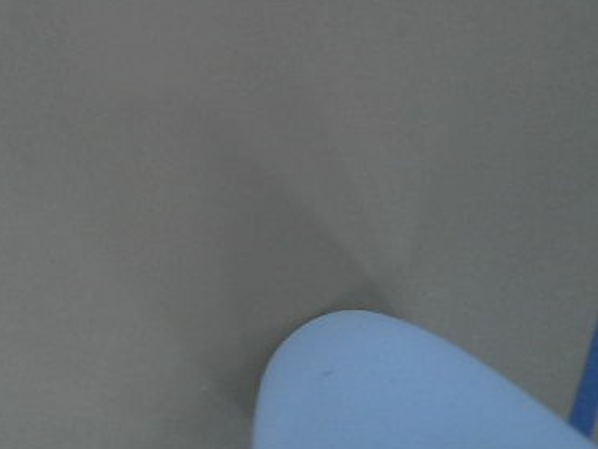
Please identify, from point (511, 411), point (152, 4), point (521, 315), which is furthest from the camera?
point (521, 315)

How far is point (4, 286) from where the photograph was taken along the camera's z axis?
207 mm

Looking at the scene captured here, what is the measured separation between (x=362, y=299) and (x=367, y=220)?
2.5cm

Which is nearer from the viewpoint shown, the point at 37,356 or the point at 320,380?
the point at 320,380

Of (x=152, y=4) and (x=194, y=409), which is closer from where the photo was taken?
(x=152, y=4)

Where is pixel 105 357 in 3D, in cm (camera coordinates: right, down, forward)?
(-5.6, 3.8, 21.8)

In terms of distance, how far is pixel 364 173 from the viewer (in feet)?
0.728

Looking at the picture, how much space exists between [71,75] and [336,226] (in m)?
0.087

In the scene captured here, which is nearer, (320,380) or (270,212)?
(320,380)

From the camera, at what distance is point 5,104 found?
0.195m

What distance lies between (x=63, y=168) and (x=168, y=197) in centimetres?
3.0

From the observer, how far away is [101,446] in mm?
225

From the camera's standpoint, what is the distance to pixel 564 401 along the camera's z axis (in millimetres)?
256

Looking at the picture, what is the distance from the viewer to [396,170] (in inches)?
8.81

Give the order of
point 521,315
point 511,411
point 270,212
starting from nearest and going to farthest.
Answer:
point 511,411
point 270,212
point 521,315

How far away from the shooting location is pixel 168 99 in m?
0.204

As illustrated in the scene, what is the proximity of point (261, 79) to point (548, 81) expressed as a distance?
0.288ft

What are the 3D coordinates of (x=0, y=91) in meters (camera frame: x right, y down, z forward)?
(-0.079, -0.035, 0.194)

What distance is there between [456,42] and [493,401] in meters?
0.103

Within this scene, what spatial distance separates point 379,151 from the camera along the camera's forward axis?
221 mm

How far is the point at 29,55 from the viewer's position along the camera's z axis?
19.4cm

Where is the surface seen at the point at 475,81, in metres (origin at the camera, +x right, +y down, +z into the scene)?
(0.052, -0.042, 0.222)

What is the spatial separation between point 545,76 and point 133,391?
6.07 inches
